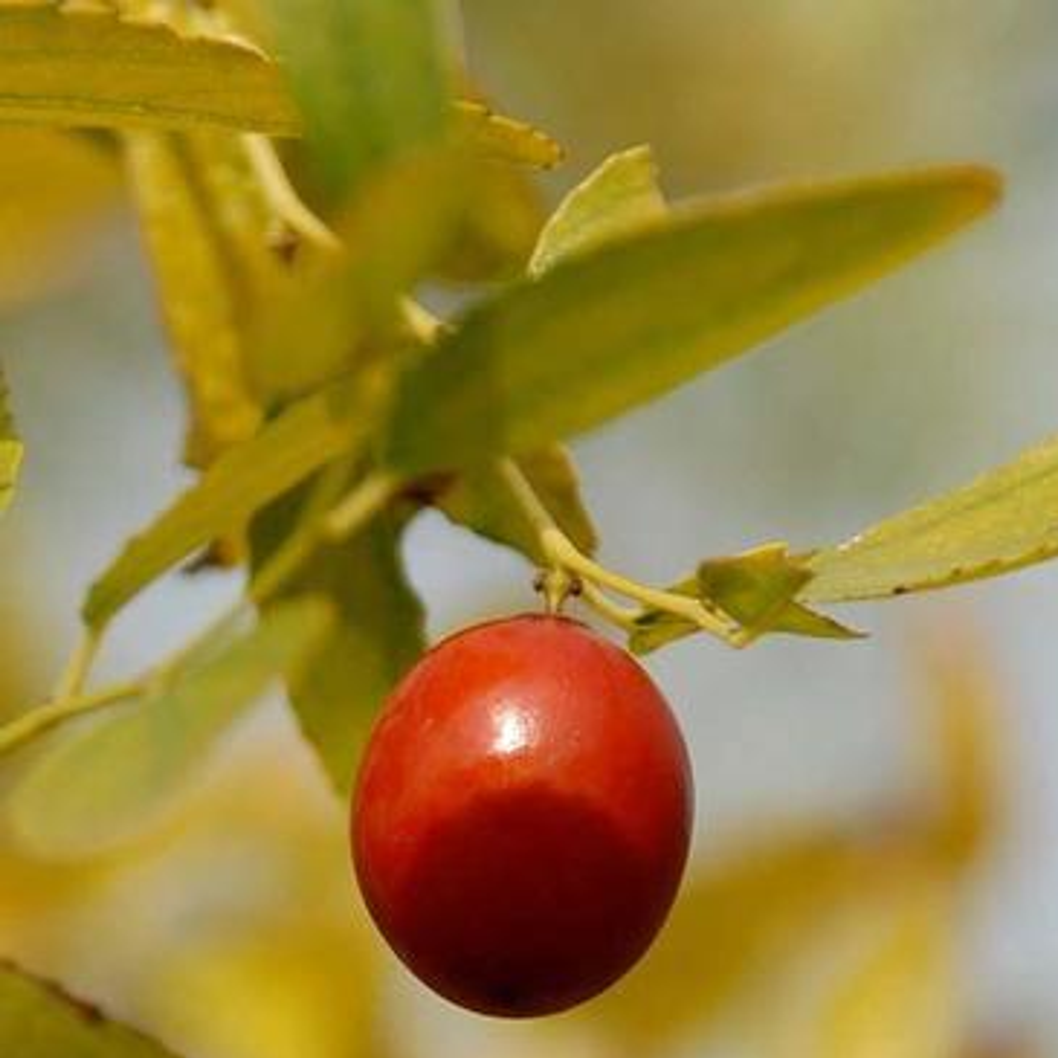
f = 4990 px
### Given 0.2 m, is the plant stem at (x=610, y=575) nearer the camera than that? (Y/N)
N

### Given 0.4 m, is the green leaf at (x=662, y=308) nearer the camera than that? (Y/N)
Y

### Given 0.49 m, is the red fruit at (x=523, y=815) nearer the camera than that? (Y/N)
Y

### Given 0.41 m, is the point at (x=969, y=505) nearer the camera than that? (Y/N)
Y

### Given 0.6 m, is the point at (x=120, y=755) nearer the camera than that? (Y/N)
Y

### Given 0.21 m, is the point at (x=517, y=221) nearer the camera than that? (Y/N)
N

